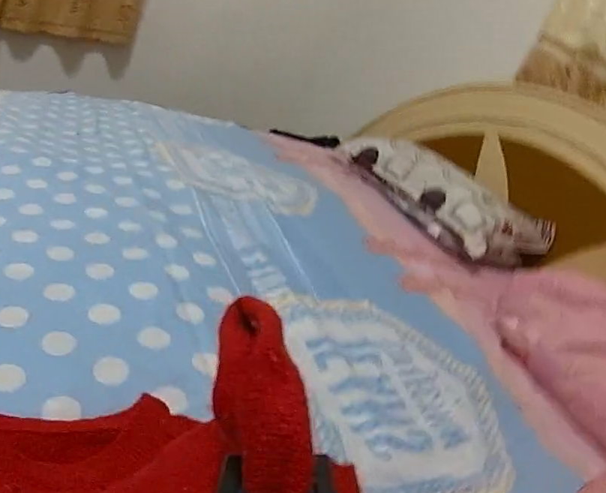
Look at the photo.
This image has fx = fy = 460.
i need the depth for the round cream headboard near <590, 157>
1077 mm or so.
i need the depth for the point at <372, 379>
440 mm or so.
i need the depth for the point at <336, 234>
736 mm or so.
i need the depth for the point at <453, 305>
670 mm or so.
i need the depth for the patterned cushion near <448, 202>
946 mm or so.
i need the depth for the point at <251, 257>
562 mm or so.
